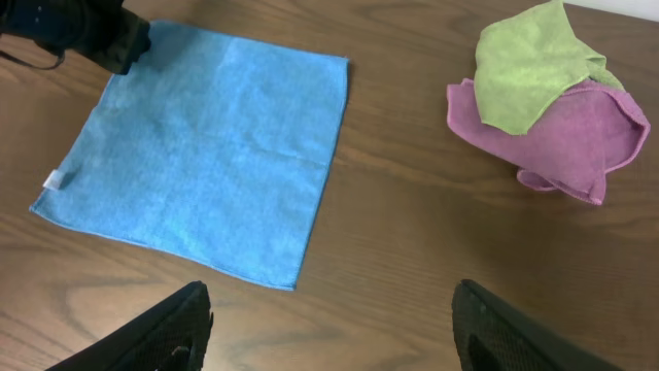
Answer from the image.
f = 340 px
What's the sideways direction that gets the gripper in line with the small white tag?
left
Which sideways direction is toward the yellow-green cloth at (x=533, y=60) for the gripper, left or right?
right
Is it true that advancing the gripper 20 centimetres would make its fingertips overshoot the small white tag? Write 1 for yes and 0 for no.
0
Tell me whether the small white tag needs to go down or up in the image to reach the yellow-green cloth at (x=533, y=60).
up
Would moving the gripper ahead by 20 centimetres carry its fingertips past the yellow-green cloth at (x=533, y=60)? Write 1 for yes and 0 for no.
0
